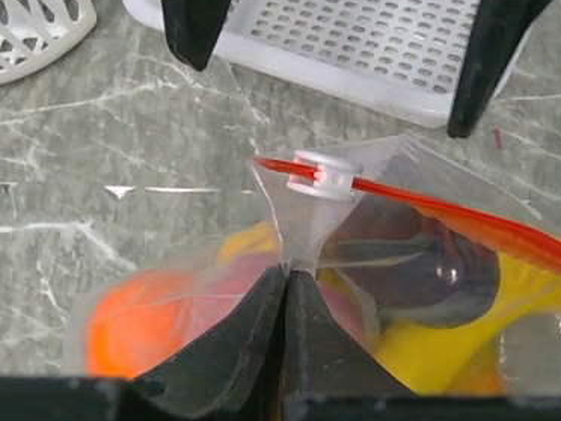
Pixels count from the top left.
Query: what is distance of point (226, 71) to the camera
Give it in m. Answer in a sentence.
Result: Relative to the camera, point (226, 71) sits at a depth of 0.488 m.
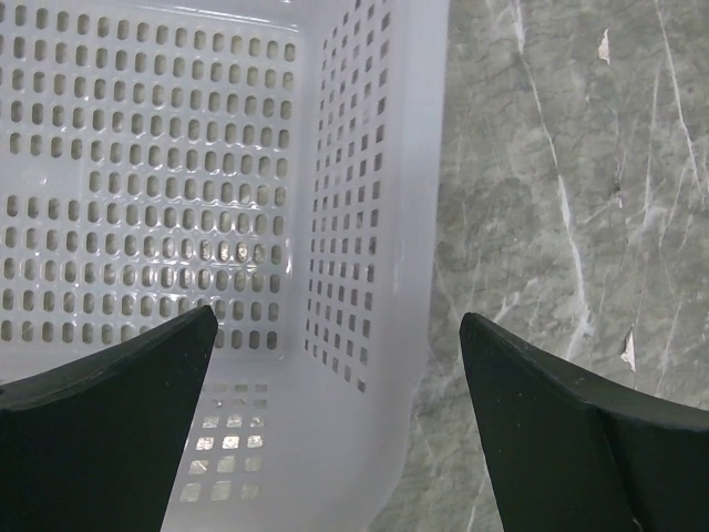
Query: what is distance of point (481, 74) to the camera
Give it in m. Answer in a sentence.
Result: Relative to the camera, point (481, 74) sits at a depth of 0.260 m.
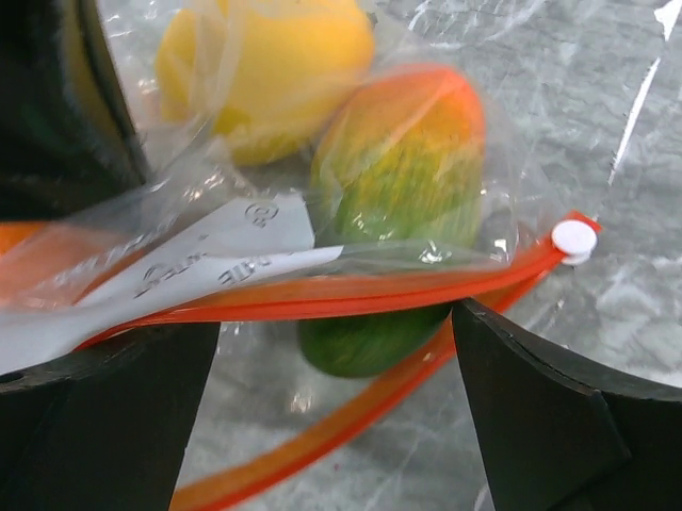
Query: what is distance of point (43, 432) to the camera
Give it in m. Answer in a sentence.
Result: Relative to the camera, point (43, 432) sits at a depth of 0.065 m.
